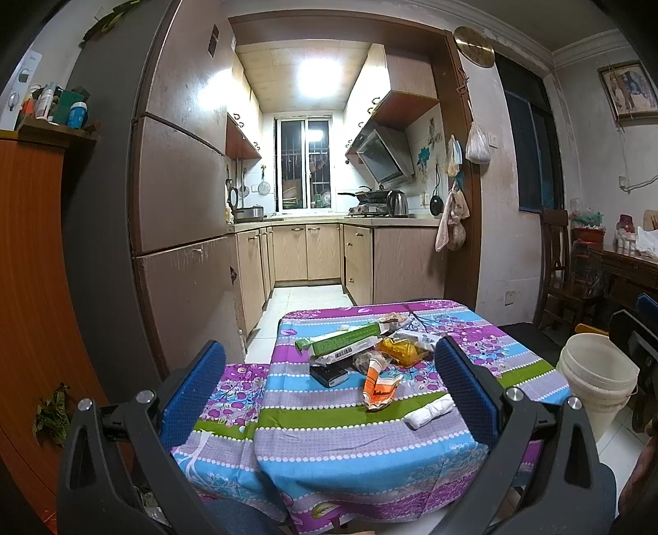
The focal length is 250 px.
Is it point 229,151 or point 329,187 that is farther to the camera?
point 329,187

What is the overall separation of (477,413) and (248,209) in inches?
111.74

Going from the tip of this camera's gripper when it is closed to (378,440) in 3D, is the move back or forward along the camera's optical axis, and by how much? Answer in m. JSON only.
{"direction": "forward", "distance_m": 0.156}

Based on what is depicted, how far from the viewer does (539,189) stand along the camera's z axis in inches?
51.73

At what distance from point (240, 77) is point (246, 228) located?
143.3 centimetres

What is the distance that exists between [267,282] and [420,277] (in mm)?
1469

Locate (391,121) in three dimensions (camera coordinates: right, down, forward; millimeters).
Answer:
(511, -1285, 1832)

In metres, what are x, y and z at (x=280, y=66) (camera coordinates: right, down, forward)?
(-0.476, -1.917, 1.737)

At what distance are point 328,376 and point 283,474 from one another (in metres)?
0.205

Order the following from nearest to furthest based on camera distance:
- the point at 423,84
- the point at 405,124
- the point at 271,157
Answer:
the point at 423,84 → the point at 405,124 → the point at 271,157

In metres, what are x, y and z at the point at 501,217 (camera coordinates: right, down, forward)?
(1.016, -0.328, 1.229)

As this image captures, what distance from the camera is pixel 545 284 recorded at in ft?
4.308

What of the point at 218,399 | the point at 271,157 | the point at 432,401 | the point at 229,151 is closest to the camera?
the point at 432,401

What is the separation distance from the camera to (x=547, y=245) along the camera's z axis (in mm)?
1277

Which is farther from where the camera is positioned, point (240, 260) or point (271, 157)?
point (271, 157)

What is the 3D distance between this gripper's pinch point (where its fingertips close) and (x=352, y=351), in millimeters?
329

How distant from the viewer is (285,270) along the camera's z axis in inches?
117.28

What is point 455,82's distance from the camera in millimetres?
1060

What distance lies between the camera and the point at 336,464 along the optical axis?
0.822 ft

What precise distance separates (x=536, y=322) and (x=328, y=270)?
2.281 metres

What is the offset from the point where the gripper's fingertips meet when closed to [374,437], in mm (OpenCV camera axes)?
(61, 196, 164)

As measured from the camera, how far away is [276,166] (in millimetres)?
3129

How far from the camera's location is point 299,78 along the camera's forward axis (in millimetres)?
2016

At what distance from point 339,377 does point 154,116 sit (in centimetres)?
67.9

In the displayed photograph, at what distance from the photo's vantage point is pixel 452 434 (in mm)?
273

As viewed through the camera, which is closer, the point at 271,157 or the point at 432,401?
the point at 432,401

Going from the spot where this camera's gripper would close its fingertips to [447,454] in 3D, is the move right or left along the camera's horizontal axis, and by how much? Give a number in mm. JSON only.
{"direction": "right", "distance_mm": 153}
